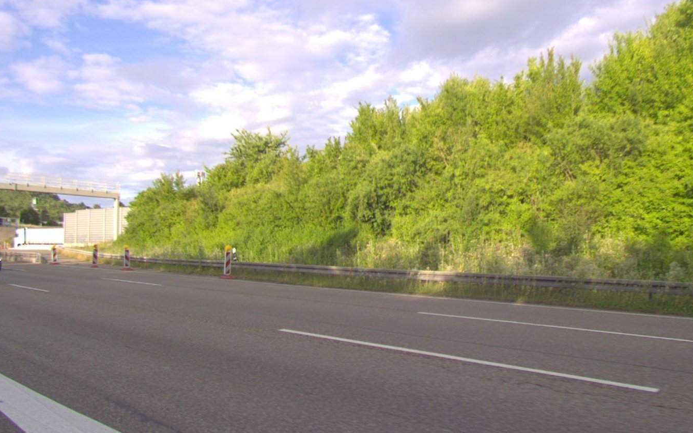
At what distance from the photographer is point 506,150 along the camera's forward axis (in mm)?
24905

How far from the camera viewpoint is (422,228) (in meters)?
23.3

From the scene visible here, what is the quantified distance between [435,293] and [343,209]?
13.5 meters

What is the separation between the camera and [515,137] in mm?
31135

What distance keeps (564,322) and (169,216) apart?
44016 mm

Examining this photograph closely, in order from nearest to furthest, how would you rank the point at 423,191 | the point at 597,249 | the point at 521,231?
the point at 597,249 → the point at 521,231 → the point at 423,191

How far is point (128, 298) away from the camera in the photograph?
14.6 meters

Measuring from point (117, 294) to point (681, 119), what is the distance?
23239 millimetres

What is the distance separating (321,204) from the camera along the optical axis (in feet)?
93.7

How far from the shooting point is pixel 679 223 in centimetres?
1730

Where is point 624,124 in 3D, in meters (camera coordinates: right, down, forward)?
(11.30, -3.65, 20.21)

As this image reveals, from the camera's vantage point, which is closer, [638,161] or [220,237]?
[638,161]

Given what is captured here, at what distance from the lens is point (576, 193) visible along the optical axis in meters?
19.2

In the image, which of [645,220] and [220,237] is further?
[220,237]

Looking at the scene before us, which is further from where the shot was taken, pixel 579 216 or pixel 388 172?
pixel 388 172

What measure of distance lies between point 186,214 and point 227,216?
34.7ft

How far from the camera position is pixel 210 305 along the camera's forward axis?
12.8 m

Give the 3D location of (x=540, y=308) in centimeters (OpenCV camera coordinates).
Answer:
(481, 221, 1233)

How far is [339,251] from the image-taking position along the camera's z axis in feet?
87.1

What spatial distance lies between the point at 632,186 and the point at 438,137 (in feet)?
36.2

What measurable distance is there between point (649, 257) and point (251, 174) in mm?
42004

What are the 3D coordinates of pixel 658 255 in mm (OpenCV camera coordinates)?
(10237, 1227, 16023)

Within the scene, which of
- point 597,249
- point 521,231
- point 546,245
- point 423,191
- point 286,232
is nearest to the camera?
point 597,249
